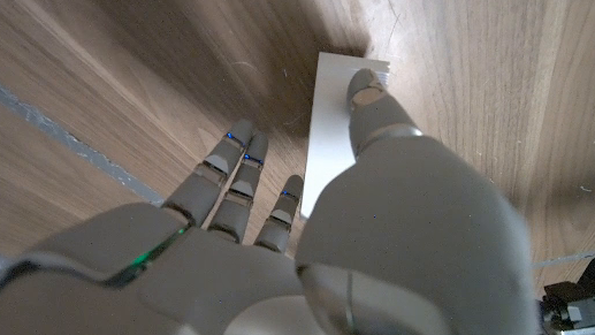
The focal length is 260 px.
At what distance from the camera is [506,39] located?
0.20 meters

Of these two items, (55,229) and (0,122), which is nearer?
(0,122)

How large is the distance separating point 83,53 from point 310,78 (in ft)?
0.52

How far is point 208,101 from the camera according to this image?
0.672 feet

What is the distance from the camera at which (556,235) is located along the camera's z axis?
390 mm

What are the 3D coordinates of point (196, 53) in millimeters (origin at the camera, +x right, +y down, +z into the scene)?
(-71, -72, 181)

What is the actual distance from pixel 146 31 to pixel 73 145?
5.11 inches

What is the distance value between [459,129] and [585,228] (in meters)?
0.31

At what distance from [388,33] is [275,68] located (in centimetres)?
7.9

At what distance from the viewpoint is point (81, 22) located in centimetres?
16.2

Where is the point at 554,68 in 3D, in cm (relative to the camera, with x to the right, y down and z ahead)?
(19.2, -6.8, 21.4)

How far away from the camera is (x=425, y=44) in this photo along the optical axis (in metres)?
0.19

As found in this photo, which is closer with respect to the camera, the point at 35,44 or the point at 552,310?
the point at 35,44

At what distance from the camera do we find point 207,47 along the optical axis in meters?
0.18

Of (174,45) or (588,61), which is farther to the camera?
(588,61)

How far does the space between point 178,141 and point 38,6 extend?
4.37 inches

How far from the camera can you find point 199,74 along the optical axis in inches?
7.49

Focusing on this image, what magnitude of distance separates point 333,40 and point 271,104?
0.203ft

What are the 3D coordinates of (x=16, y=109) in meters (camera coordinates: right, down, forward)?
(-0.221, -0.042, 0.194)

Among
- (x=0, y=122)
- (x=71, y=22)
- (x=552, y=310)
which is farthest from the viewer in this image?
(x=552, y=310)

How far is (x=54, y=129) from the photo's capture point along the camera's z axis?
8.18 inches

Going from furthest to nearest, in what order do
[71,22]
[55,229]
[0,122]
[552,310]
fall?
[55,229] → [552,310] → [0,122] → [71,22]

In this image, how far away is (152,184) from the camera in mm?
259
